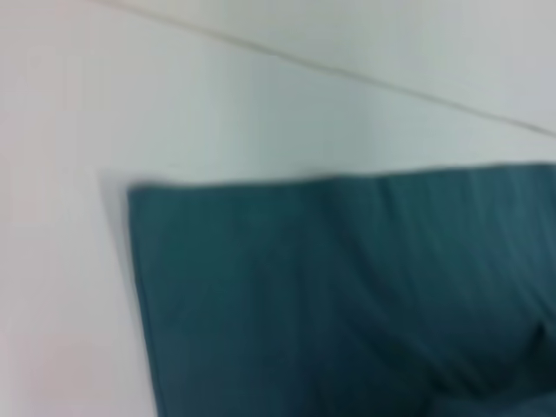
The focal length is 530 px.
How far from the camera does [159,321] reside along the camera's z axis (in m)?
0.255

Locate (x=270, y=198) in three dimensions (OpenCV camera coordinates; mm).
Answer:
(-1, -8, 307)

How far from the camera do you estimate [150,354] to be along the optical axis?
24.9 centimetres

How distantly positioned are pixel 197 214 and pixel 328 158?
104 mm

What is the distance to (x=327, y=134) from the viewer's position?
349mm

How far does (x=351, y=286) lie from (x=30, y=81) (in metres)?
0.205

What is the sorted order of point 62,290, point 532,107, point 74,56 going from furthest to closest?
point 532,107
point 74,56
point 62,290

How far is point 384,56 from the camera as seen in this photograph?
0.405 metres

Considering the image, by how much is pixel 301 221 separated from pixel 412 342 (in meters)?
0.102

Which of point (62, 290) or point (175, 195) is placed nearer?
point (62, 290)

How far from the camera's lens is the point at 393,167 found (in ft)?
1.217

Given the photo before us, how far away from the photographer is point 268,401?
0.881 feet

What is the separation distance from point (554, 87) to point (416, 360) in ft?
1.141

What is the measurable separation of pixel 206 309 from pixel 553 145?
0.382 m

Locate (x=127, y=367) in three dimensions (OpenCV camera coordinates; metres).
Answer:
(-0.066, 0.071, 0.243)

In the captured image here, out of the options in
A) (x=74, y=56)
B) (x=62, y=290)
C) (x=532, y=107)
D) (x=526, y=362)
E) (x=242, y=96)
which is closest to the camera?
(x=62, y=290)

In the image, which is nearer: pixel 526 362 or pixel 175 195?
pixel 175 195

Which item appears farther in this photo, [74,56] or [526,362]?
[526,362]

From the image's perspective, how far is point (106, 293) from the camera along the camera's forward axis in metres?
0.248

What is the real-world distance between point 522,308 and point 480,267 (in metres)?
0.047

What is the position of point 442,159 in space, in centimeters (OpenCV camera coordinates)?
(12.8, -4.0, 40.1)

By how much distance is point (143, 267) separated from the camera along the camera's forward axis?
0.854ft

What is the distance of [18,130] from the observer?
0.821 feet
